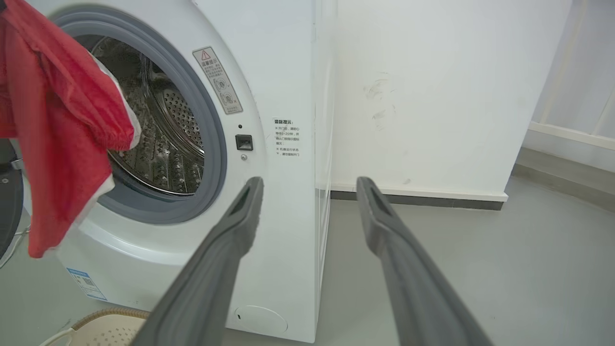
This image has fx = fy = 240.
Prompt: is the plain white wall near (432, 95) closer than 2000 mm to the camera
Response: yes

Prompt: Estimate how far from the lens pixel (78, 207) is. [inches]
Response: Roughly 9.8 in.

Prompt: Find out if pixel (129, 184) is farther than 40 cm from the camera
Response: yes

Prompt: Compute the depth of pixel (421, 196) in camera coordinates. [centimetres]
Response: Looks like 94.6 cm.

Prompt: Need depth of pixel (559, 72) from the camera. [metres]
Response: About 1.064 m from the camera.

